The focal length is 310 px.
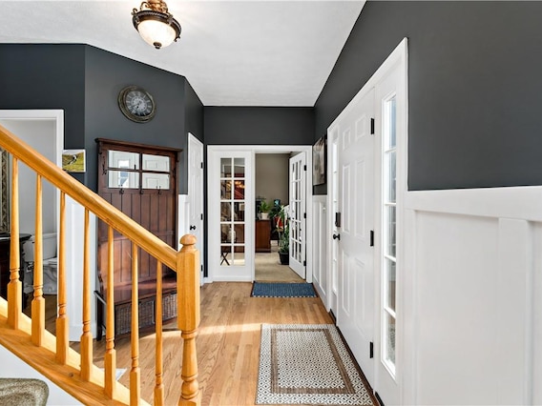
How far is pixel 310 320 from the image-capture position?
3132 mm

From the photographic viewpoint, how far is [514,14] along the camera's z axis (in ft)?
2.72

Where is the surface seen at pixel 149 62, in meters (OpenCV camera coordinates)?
(-1.24, -1.43, 3.12)

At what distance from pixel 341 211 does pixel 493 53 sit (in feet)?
6.66

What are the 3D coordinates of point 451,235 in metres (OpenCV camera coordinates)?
(0.63, 0.12, 1.10)

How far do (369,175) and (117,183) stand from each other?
2230 mm

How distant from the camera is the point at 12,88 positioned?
2744 millimetres

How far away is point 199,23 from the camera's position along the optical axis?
2380 mm

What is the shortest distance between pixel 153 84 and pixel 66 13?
1007 mm

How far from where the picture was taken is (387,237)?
1.83 metres

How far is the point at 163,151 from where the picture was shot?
10.2ft

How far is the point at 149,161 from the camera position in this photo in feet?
10.0

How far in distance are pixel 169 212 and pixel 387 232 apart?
220 centimetres

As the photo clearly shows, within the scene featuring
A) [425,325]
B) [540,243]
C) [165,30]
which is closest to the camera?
[540,243]

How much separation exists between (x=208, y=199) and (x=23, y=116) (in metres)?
2.32

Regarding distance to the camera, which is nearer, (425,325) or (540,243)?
(540,243)

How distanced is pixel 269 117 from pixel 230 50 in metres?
1.76

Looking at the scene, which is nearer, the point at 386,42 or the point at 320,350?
the point at 386,42

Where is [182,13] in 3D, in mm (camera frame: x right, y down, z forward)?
(-646, -1383, 2252)

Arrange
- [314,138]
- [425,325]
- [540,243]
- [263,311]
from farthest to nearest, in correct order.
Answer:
[314,138] > [263,311] > [425,325] > [540,243]

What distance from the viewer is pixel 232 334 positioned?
2799 millimetres

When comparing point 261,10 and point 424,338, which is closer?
point 424,338

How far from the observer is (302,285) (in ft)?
14.3
